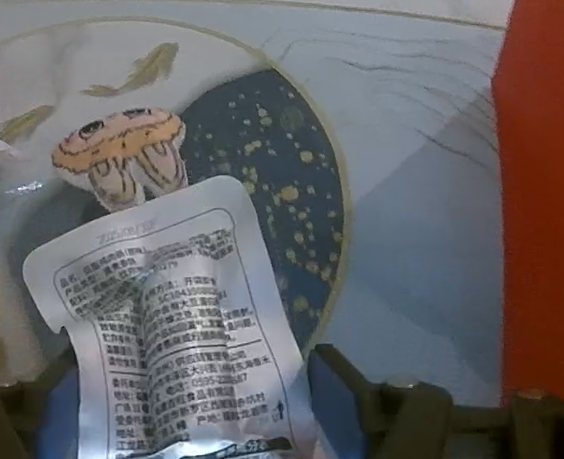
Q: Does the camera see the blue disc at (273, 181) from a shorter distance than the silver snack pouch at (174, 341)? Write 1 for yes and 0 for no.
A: 0
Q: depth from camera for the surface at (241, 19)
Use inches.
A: 11.8 in.
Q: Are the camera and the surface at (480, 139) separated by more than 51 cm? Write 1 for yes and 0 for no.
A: 0
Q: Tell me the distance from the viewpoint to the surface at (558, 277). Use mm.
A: 155 mm.
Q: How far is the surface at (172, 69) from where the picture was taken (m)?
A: 0.278 m.
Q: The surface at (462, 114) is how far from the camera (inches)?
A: 10.3 in.
